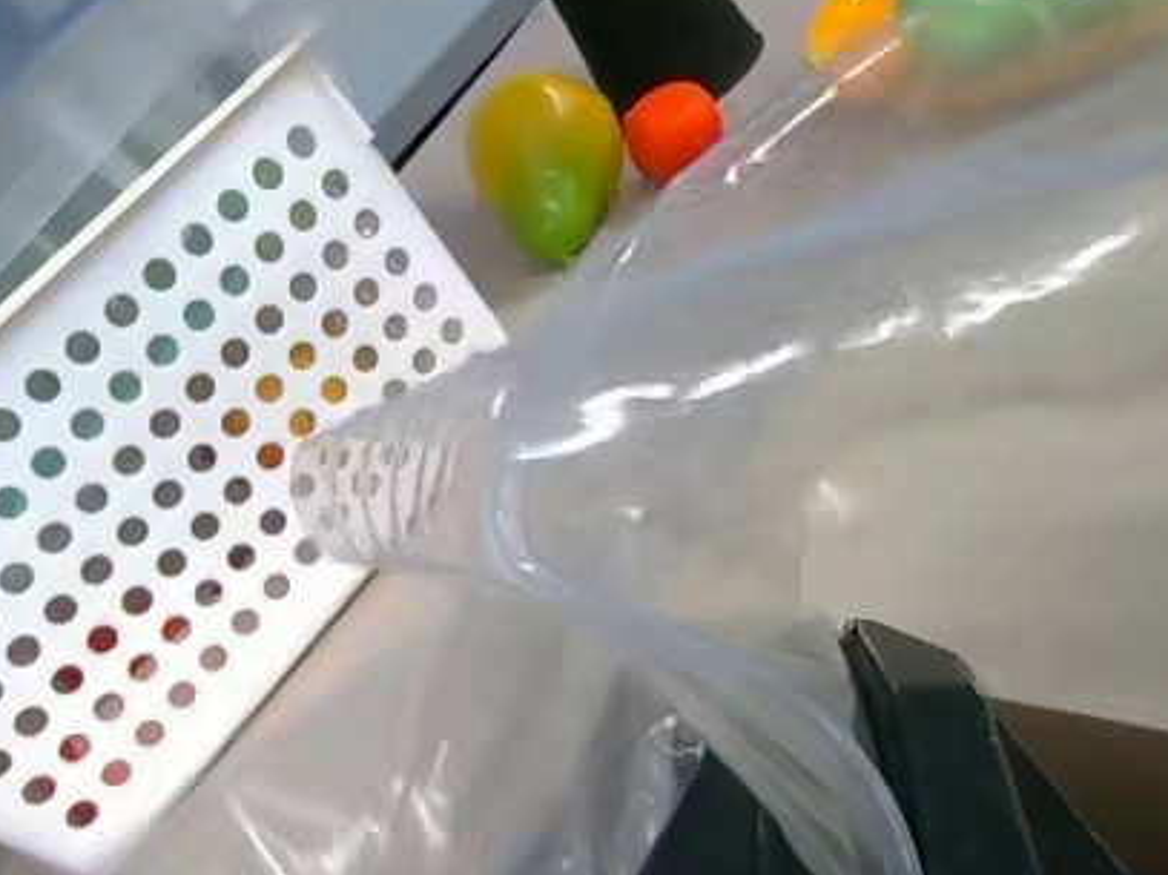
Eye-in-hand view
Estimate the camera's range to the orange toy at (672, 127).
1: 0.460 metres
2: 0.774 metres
1
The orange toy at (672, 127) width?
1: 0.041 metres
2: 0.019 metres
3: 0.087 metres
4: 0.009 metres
1
